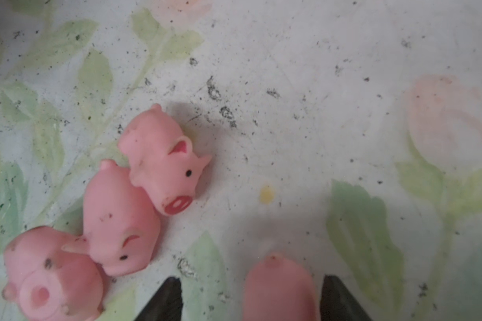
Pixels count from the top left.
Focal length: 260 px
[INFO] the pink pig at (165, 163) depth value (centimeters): 11.1
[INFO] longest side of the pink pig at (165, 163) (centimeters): 4.2
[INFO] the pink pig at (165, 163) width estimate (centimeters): 2.9
